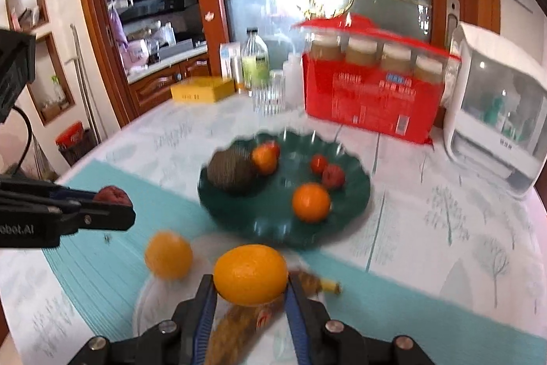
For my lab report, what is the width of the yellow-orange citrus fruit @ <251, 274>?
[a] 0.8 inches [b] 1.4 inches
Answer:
[b] 1.4 inches
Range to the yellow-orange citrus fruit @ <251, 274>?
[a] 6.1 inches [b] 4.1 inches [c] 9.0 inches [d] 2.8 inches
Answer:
[b] 4.1 inches
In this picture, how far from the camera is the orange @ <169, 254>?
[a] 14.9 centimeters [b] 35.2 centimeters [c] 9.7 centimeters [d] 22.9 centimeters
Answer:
[d] 22.9 centimeters
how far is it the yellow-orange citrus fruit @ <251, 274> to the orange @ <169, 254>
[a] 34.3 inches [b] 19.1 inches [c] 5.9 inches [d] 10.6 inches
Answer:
[c] 5.9 inches
